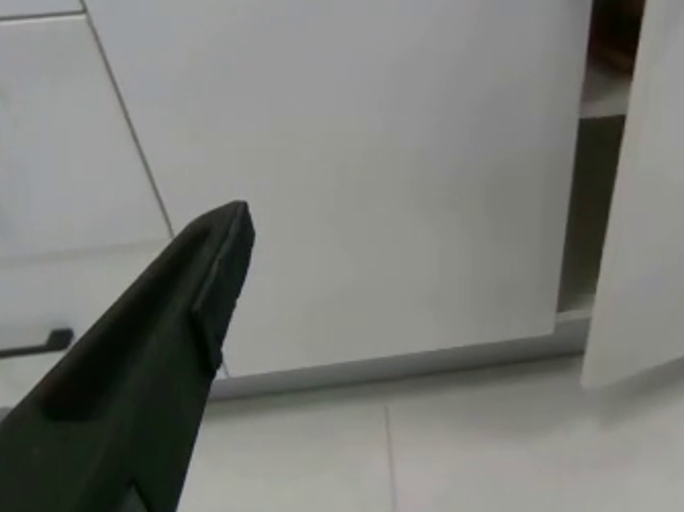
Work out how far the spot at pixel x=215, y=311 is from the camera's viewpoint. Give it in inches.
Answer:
around 4.6 inches
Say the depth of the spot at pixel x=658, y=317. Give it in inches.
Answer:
around 26.9 inches
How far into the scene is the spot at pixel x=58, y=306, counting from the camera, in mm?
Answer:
around 717 millimeters
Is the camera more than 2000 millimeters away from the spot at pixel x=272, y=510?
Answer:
no
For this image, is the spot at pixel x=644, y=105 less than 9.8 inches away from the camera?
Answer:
no
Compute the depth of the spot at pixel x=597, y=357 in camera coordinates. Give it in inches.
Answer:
around 27.4 inches
